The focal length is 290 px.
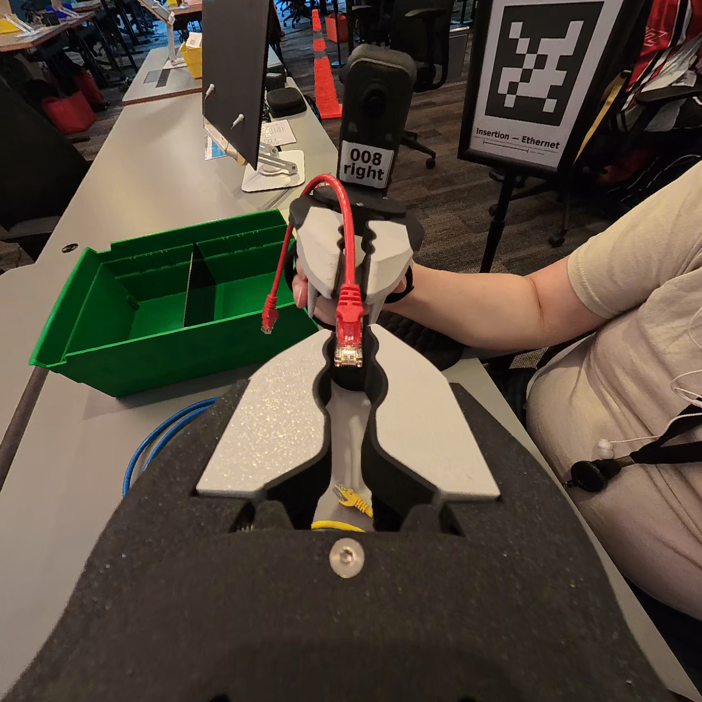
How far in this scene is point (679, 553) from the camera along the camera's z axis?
0.273 meters

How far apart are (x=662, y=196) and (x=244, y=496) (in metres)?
0.453

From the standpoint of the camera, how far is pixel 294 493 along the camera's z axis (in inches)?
2.69

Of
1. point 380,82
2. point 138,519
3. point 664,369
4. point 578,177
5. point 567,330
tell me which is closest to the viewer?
point 138,519

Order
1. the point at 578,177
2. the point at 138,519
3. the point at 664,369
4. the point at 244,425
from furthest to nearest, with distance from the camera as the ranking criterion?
the point at 578,177 > the point at 664,369 > the point at 244,425 > the point at 138,519

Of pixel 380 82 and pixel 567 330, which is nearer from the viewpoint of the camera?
pixel 380 82

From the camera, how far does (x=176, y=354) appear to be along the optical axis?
345 millimetres

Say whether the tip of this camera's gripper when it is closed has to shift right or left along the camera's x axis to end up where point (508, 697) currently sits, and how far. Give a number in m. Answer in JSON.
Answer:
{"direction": "right", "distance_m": 0.021}

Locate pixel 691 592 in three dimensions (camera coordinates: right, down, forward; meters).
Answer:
(0.322, 0.229, 0.278)

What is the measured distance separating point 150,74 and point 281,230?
1947 mm

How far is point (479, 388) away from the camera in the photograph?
361 mm

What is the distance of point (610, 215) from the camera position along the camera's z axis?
1695 mm

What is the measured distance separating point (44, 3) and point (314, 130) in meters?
5.365

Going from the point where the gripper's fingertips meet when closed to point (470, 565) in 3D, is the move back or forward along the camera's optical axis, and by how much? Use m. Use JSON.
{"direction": "back", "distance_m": 0.095}

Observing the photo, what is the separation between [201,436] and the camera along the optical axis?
0.075 metres

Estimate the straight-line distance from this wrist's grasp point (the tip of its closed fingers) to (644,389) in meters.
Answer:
0.342

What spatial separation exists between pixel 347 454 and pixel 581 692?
297mm

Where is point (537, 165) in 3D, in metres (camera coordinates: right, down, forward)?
(0.382, -0.380, 0.603)

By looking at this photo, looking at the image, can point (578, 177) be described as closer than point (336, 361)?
No

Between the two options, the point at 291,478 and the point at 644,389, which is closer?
the point at 291,478

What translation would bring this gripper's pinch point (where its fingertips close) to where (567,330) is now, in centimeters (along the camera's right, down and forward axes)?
(27.8, -1.7, 23.2)

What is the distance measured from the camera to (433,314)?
0.356 metres

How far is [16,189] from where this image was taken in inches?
37.48

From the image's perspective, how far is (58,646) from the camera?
4.3 cm

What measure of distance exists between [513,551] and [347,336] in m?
0.089

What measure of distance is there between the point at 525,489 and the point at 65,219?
3.569 feet

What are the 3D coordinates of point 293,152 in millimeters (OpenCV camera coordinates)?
(-173, -597, 887)
